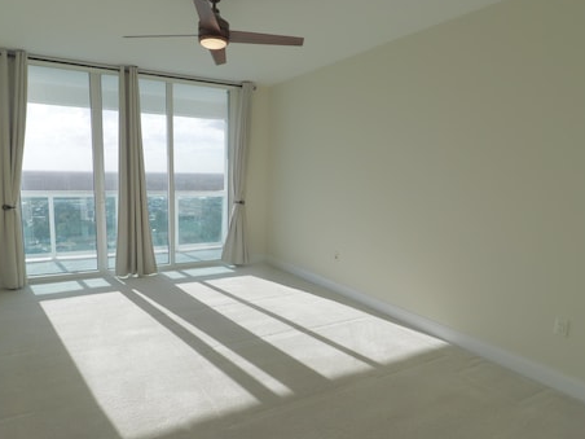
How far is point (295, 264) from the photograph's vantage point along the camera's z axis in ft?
17.4

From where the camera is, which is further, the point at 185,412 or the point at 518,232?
the point at 518,232

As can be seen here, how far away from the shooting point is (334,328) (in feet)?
11.4

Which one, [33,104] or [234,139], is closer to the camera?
[33,104]

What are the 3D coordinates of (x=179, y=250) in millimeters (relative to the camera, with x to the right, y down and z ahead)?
(-1601, 439, 5418)

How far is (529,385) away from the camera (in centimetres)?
273

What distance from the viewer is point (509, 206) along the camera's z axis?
295 cm

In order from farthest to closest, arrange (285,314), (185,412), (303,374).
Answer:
(285,314), (303,374), (185,412)

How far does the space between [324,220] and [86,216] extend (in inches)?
115

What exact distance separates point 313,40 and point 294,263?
8.97 ft

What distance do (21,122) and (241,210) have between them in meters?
2.78

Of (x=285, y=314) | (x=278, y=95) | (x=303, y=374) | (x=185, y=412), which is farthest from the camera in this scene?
(x=278, y=95)

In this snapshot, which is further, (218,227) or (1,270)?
(218,227)

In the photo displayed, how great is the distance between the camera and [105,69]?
443cm

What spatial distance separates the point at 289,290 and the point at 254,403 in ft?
7.48

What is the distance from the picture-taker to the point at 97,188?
4589 mm

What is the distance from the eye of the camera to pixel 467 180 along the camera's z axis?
3.22 meters

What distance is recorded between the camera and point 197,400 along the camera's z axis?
7.41 feet

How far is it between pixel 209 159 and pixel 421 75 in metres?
2.96

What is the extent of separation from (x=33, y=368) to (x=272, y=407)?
1646 millimetres

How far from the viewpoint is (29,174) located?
4.27 m

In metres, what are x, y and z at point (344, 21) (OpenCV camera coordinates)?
(0.40, -1.56, 3.28)

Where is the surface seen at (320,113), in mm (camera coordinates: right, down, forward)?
(303, -1227, 4738)
